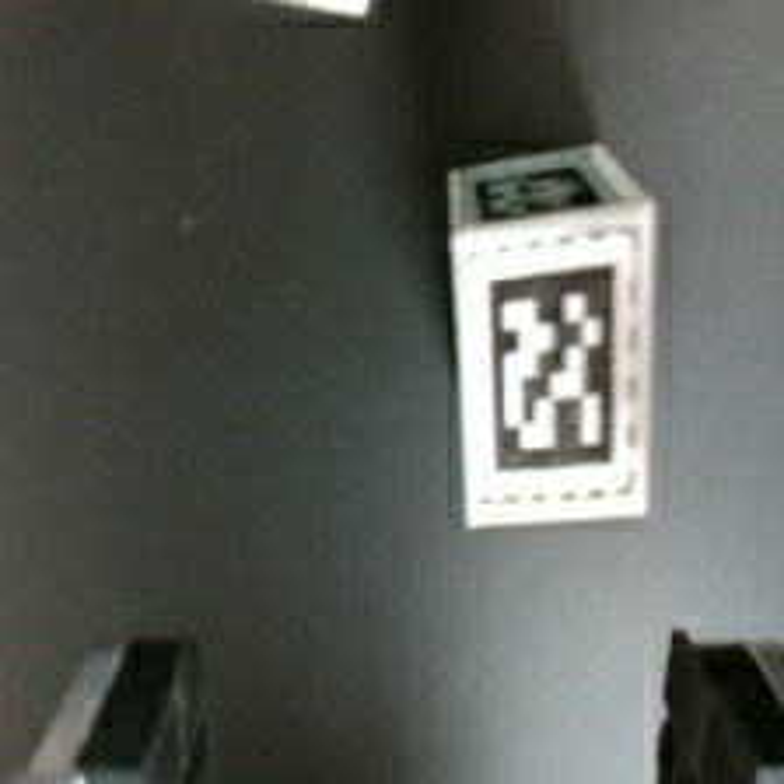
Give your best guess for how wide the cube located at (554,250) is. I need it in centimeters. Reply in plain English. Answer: The real width of the cube located at (554,250) is roughly 3.1 cm.
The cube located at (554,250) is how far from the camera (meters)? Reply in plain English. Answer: The camera is separated from the cube located at (554,250) by 0.088 m.
